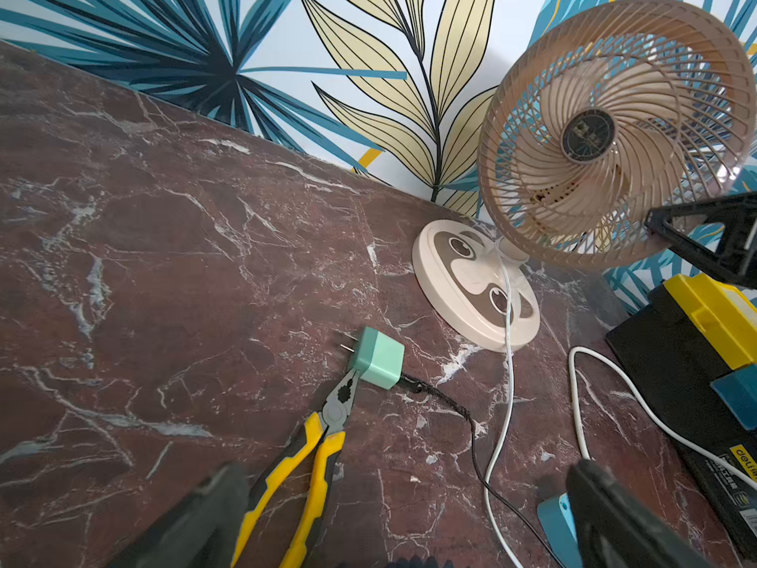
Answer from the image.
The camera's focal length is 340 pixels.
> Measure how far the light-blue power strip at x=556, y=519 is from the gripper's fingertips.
Around 0.299 m, I'd say.
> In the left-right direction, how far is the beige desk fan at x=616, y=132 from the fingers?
Around 0.221 m to the right.
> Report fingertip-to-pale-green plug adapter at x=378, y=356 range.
Looks like 0.215 m.
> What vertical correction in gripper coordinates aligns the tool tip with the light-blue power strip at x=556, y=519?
The gripper's vertical error to the light-blue power strip at x=556, y=519, expressed in its own frame, is 0.234 m down.
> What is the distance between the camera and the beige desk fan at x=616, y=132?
The beige desk fan at x=616, y=132 sits about 0.350 m away.
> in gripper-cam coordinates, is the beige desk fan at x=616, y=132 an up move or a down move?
Looks like up.
